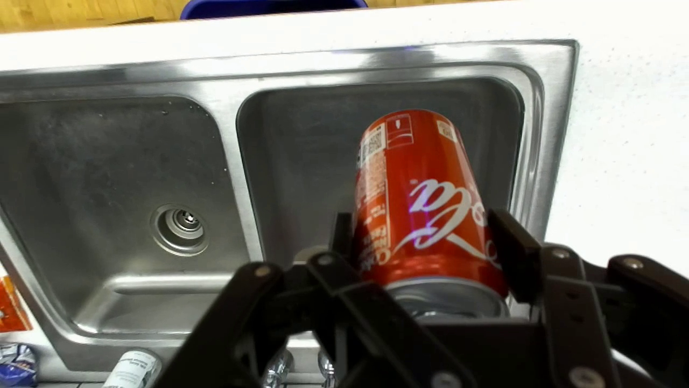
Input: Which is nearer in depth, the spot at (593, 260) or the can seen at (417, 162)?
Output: The can seen at (417, 162).
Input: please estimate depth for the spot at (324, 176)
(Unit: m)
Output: 0.655m.
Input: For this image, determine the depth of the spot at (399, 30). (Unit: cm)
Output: 41.6cm.
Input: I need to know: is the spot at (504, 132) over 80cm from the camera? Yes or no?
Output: No.
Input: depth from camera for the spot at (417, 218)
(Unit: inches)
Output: 5.0in.
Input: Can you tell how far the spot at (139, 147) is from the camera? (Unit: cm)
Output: 65.4cm.
